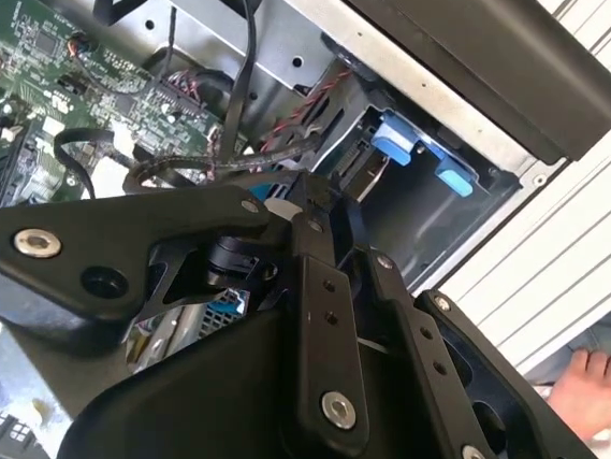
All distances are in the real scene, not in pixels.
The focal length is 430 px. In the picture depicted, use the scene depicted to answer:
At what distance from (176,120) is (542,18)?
0.23 meters

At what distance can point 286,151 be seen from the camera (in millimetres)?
193

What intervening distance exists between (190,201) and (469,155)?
0.400 ft

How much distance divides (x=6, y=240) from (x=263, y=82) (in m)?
0.26

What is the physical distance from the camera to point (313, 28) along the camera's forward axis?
0.655ft

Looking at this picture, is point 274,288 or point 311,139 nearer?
point 274,288

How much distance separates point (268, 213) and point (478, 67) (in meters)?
0.09

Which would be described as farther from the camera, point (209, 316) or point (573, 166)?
point (573, 166)

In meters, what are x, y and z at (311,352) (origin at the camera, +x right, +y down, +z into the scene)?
(0.001, 0.021, 0.072)

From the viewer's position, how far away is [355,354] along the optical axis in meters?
0.08

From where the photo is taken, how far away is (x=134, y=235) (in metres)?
0.08

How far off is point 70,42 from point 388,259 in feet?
0.81

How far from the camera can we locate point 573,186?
348 mm

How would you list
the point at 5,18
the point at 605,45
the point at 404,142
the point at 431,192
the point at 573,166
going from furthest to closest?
the point at 573,166, the point at 605,45, the point at 5,18, the point at 431,192, the point at 404,142

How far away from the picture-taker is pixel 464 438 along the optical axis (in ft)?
0.23

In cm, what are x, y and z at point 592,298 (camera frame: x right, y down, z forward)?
(28.0, 6.7, 40.9)

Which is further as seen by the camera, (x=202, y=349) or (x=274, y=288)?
(x=274, y=288)

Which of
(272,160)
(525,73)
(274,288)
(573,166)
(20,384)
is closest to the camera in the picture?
(20,384)

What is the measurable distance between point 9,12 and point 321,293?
0.996 feet

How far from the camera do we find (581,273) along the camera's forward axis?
393mm

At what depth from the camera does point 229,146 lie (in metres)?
0.21

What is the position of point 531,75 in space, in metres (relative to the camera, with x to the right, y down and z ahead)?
(0.077, -0.053, 0.143)

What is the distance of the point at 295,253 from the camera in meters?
0.10
